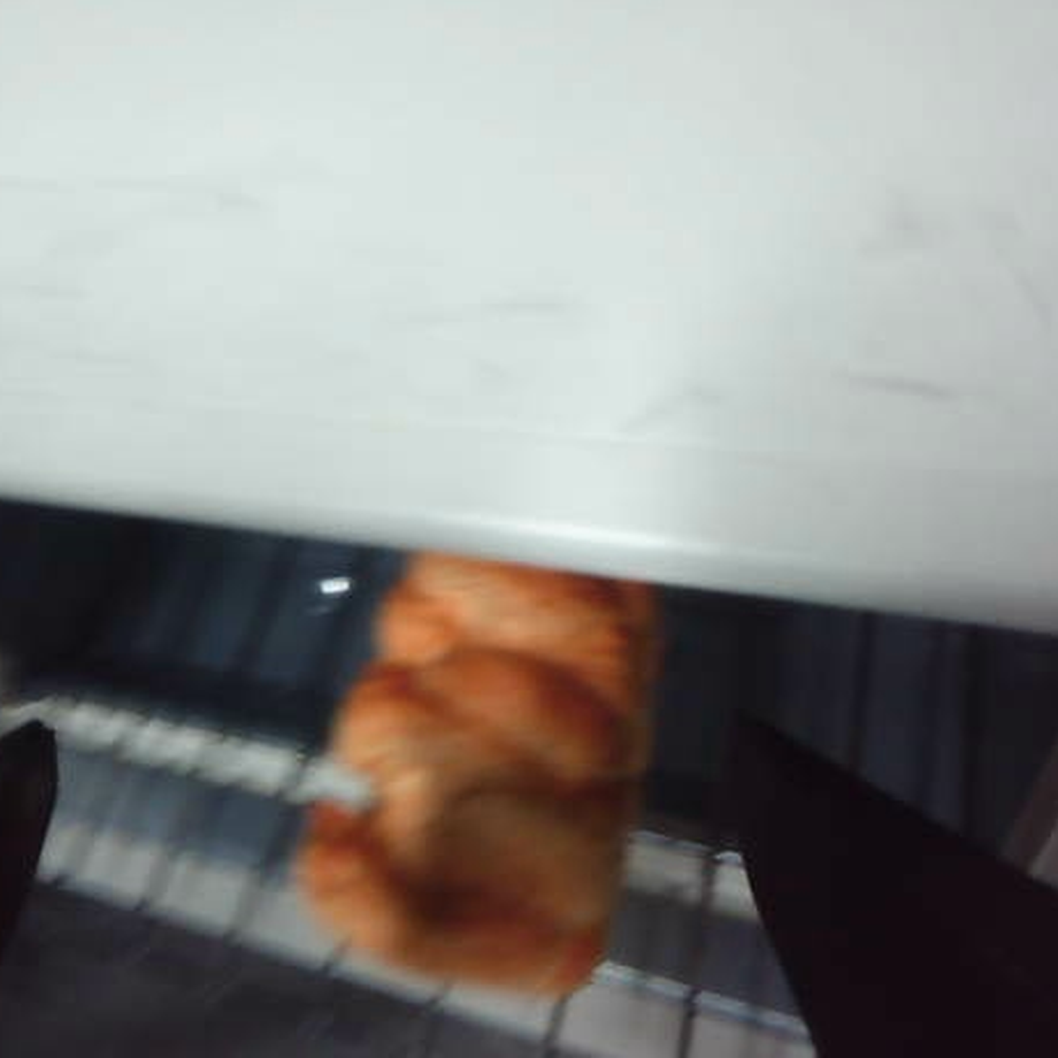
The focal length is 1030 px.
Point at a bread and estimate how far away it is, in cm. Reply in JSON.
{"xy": [488, 762], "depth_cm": 17.4}
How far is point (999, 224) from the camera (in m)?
0.107
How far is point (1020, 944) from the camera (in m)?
0.075
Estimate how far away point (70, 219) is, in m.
0.162
